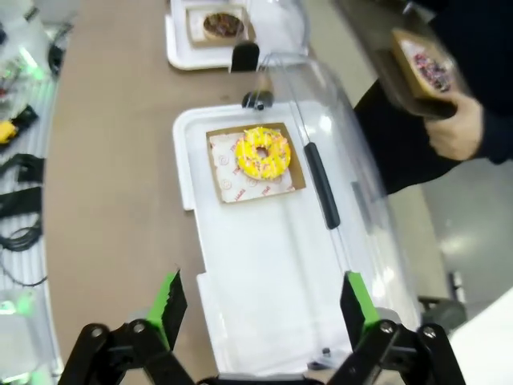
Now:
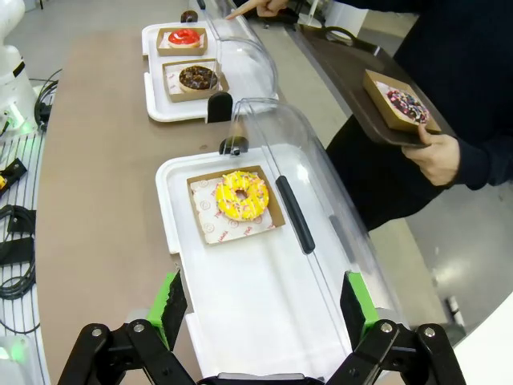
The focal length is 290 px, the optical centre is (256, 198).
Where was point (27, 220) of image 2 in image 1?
[37, 168]
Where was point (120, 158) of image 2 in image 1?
[136, 106]
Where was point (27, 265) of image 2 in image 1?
[35, 215]
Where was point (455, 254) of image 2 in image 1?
[465, 229]
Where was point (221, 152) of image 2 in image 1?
[244, 106]
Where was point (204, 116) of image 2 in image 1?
[228, 66]
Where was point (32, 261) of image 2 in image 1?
[40, 212]
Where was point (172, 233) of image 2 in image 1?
[188, 189]
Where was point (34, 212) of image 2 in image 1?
[44, 160]
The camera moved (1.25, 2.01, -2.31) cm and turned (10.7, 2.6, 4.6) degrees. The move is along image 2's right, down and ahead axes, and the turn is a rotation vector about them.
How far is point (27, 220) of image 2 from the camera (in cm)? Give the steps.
Match in image 1: (37, 168)
Lens distortion: too large to triangulate
Depth by eye ≈ 54.3 cm
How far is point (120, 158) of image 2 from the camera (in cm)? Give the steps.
Match in image 1: (136, 106)
Lens distortion: too large to triangulate
Depth by eye ≈ 53.3 cm
